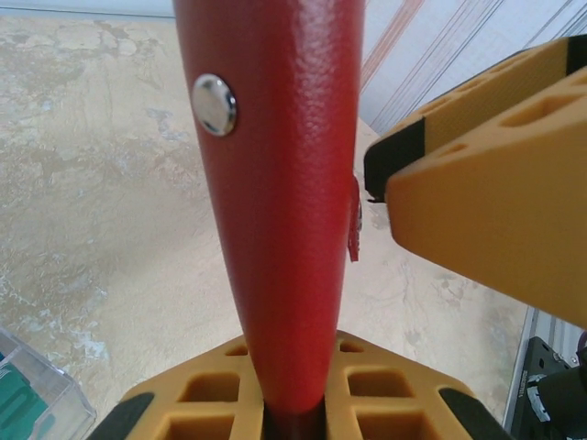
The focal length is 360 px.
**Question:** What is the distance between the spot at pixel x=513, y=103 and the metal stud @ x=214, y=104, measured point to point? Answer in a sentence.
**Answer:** The 3D distance between the spot at pixel x=513, y=103 and the metal stud @ x=214, y=104 comes to 3.8 inches.

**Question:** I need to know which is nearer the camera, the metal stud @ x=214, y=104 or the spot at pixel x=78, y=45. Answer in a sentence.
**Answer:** Between the metal stud @ x=214, y=104 and the spot at pixel x=78, y=45, the one that comes first in depth is the metal stud @ x=214, y=104.

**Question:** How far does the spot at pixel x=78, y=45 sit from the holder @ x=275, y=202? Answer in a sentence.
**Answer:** The distance of the holder @ x=275, y=202 from the spot at pixel x=78, y=45 is about 20.5 inches.

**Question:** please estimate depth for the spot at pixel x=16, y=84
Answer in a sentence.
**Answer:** Looking through the camera, the spot at pixel x=16, y=84 is about 14.1 inches away.

